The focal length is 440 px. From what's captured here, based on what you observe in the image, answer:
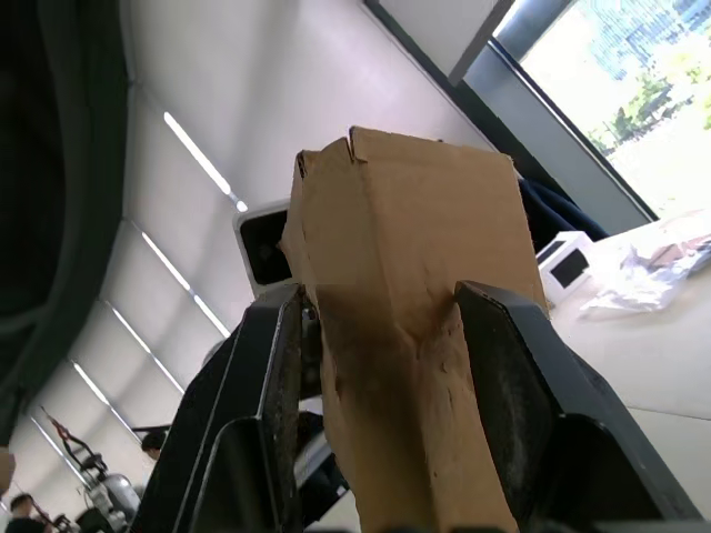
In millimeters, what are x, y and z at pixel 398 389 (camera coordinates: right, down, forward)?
(9, 26, 92)

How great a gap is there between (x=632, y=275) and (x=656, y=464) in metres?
0.565

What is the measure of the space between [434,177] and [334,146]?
0.090 feet

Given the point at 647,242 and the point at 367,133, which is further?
the point at 647,242

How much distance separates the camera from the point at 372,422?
0.311ft

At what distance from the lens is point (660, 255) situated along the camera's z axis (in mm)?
514

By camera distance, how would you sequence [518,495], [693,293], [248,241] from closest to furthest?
[518,495]
[248,241]
[693,293]

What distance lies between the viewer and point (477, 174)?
0.122m

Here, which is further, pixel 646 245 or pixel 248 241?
pixel 646 245

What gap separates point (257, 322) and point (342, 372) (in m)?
0.031

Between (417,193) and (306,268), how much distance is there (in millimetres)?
35

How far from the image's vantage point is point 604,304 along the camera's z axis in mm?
545

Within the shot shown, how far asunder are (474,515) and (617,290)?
1.791 ft

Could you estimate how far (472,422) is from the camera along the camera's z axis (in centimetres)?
9.5

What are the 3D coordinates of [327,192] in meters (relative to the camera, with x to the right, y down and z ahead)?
(-0.007, -0.018, 0.104)

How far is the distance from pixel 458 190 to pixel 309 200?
0.131 feet

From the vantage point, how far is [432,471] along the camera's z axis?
89 millimetres

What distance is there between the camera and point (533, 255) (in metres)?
0.128

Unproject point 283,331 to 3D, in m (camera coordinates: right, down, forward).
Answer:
(-0.013, 0.011, 0.075)

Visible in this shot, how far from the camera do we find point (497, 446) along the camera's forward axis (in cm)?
7.9

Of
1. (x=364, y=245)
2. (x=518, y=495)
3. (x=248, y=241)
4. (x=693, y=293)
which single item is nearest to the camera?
(x=518, y=495)

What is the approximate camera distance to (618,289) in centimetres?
54.2

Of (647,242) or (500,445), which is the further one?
(647,242)
